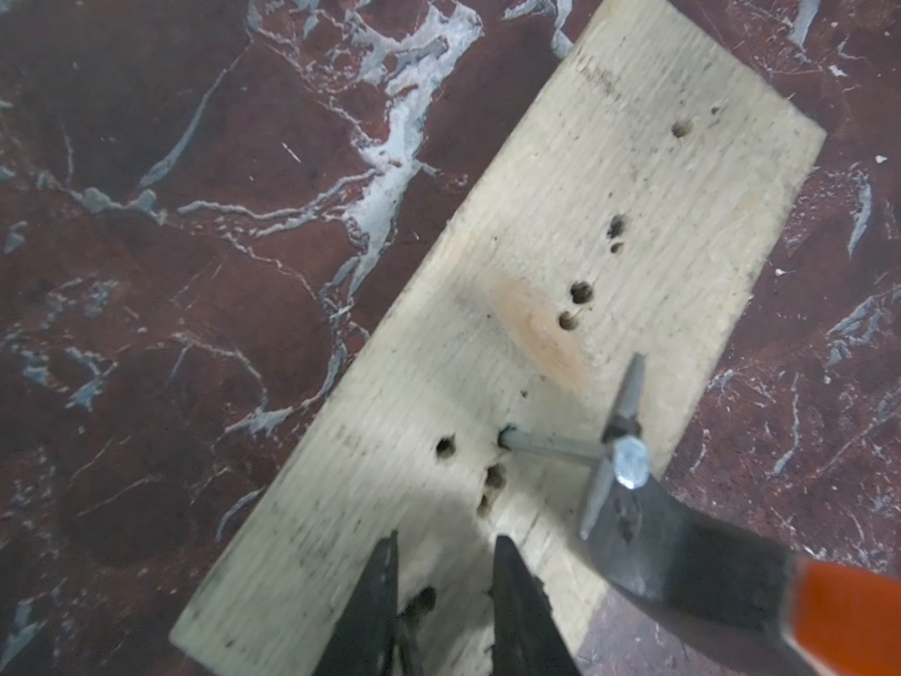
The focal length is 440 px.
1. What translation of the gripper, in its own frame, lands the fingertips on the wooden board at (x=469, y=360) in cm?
0.6 cm to the right, 2.8 cm up, 2.9 cm forward.
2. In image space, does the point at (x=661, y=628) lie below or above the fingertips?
Below.
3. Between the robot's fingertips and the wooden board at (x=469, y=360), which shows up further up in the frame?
The wooden board at (x=469, y=360).
